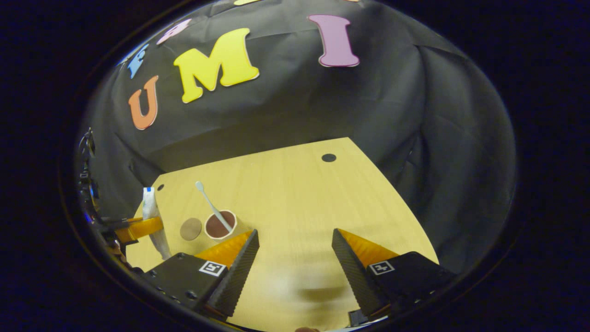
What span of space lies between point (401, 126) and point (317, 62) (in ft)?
1.60

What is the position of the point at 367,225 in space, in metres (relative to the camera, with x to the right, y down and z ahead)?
(0.168, 0.150, 0.300)

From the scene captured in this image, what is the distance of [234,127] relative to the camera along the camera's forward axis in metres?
0.57

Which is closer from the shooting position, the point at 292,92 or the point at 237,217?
the point at 237,217

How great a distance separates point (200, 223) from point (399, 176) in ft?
3.43

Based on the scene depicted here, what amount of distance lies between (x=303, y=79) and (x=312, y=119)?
198 mm

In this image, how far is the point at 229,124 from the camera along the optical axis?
1.812ft

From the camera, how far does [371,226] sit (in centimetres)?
29.4

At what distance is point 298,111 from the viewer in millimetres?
552

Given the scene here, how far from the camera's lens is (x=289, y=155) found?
0.62 meters

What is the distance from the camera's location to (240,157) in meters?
0.68

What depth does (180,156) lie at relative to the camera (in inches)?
24.35

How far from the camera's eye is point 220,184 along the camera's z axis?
52.7 centimetres

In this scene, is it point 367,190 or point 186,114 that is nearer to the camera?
point 367,190

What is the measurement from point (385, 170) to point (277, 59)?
81.1cm

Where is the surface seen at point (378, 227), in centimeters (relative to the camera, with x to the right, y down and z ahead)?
(19.3, 15.3, 28.7)

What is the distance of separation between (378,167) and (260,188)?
0.61 meters

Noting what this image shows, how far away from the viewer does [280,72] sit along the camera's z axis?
0.43 meters

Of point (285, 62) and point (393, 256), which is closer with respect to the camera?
point (393, 256)

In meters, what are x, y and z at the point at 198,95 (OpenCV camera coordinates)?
(-0.409, -0.357, 0.451)

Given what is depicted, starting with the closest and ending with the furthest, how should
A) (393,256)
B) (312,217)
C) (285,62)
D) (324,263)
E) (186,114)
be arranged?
(393,256) < (324,263) < (312,217) < (285,62) < (186,114)

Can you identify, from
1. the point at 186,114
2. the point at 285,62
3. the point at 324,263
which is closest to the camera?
the point at 324,263

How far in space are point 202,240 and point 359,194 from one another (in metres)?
0.48
